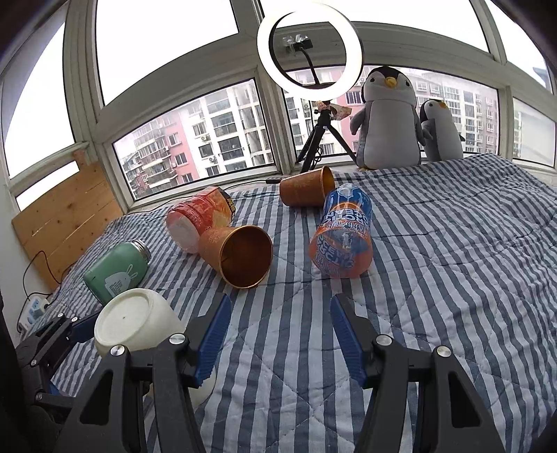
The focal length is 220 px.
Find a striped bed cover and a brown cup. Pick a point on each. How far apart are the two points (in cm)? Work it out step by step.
Striped bed cover: pixel (463, 271), depth ≈ 17.8 cm
Brown cup: pixel (304, 189), depth ≈ 33.7 cm
Difference in the image plane ≈ 20.7 cm
Depth difference = 33.7 - 17.8 = 15.9 cm
Distance = √(difference in the image plane² + depth difference²) = √(20.7² + 15.9²) = 26.1 cm
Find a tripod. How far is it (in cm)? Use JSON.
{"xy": [308, 154], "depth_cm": 46.9}
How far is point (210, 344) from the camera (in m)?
0.080
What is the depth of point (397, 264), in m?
0.217
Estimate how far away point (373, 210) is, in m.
0.317
